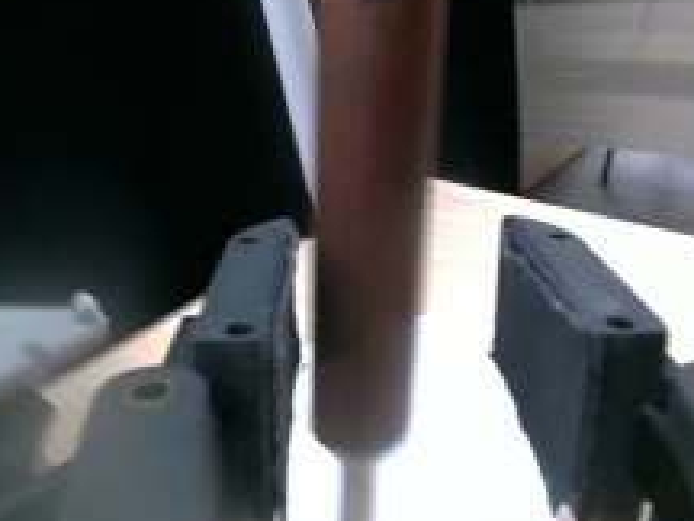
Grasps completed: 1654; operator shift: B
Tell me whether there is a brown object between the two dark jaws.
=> Yes, there is.
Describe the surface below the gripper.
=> It is a light wood-coloured tabletop with a bright white area on it.
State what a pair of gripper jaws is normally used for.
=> Grasping and holding objects.
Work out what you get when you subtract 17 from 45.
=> Subtracting 17 from 45 gives 28.
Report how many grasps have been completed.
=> 1654 grasps have been completed.
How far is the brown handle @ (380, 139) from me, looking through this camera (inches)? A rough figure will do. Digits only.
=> 3
